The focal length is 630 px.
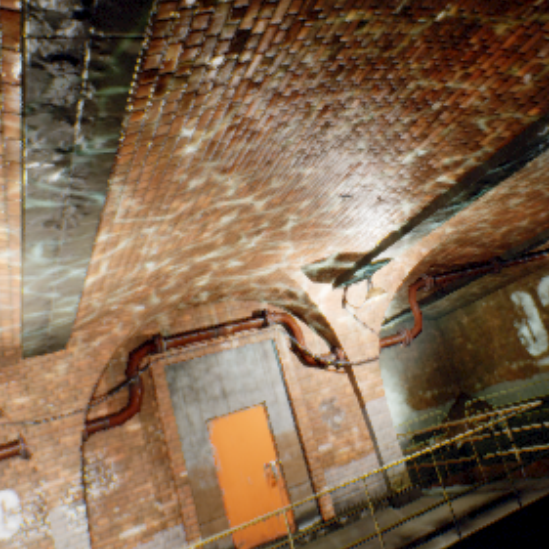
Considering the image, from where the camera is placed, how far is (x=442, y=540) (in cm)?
982

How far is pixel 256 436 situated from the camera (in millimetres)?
11292

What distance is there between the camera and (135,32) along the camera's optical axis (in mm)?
3196

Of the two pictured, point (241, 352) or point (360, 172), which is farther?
point (241, 352)

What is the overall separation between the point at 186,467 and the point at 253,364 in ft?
6.53

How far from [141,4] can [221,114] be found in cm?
193

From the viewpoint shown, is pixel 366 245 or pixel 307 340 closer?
pixel 366 245

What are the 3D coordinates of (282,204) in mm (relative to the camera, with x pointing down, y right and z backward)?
(-901, 130, -7734)

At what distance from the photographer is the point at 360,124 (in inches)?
239

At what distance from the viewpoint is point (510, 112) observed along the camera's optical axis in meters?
6.17

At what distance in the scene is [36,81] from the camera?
3405 mm

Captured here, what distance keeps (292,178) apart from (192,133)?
217 cm

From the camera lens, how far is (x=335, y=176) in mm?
7272

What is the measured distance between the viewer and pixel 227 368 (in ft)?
37.6

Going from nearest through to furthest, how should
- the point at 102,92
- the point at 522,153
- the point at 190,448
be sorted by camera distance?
the point at 102,92, the point at 522,153, the point at 190,448

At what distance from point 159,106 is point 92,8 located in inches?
54.6

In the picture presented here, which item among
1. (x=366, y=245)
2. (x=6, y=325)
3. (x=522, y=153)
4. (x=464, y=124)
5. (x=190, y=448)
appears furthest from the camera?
(x=190, y=448)

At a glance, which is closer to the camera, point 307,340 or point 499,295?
point 307,340

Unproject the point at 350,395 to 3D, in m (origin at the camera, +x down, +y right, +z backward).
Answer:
(2.23, 1.51, -12.13)

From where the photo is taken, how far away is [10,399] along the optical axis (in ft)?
32.1

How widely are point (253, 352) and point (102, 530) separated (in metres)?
3.51

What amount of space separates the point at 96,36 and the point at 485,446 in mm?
19804

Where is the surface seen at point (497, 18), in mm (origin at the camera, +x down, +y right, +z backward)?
(-2100, 1826, -4721)
